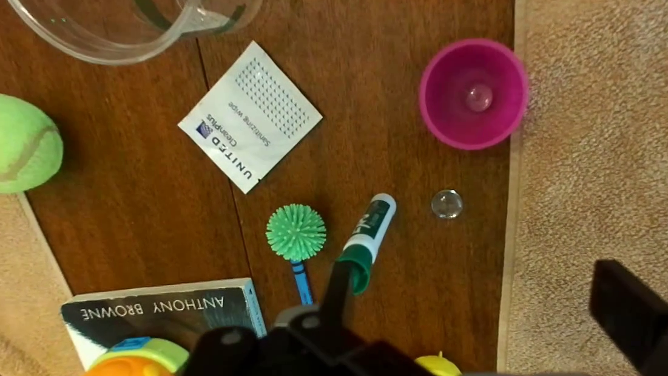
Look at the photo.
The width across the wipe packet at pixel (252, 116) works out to 3.1 in.
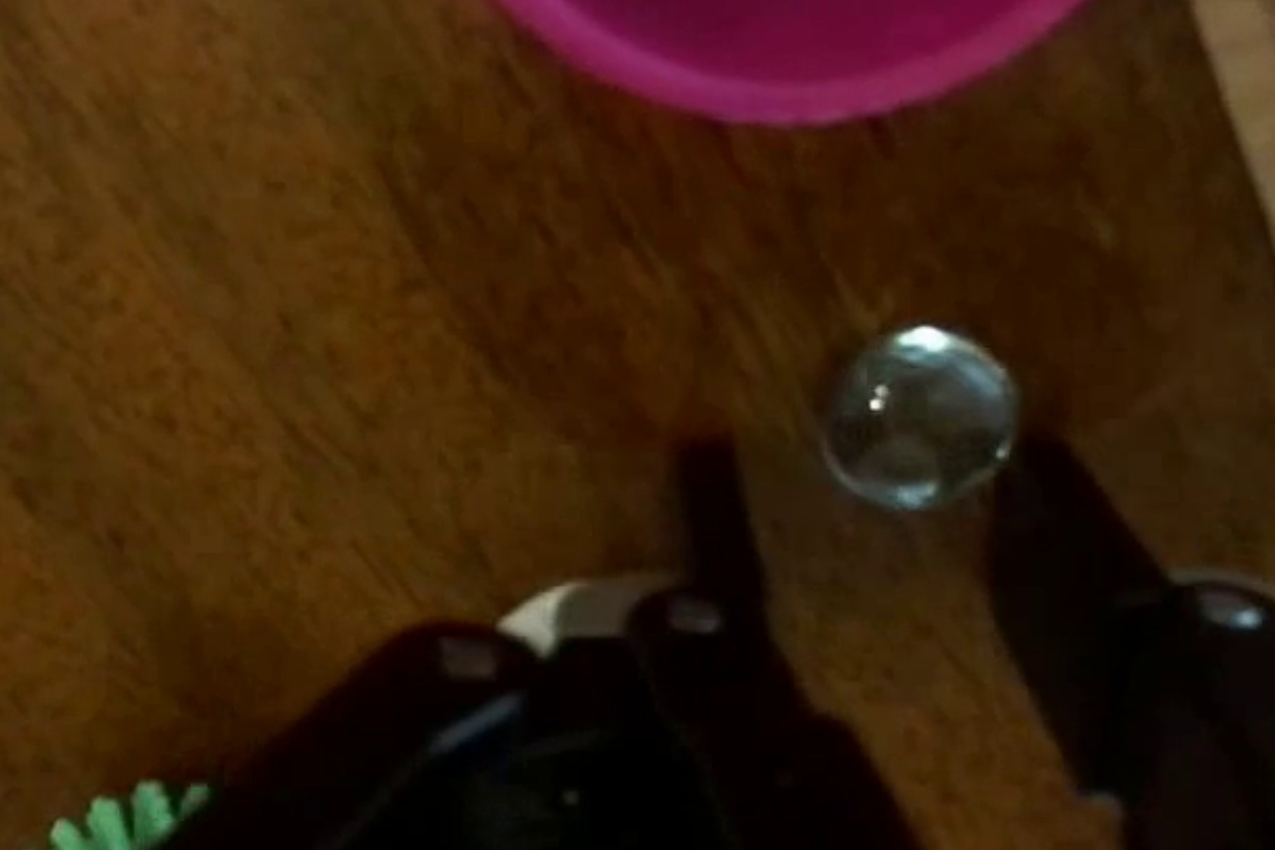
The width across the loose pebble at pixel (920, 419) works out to 0.8 in.
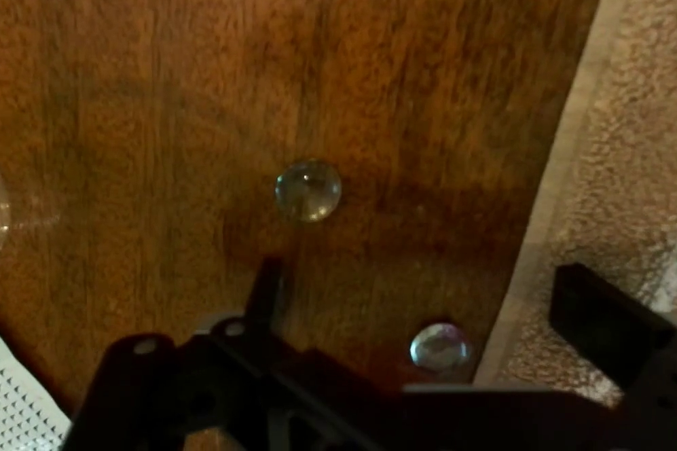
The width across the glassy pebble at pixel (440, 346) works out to 0.7 in.
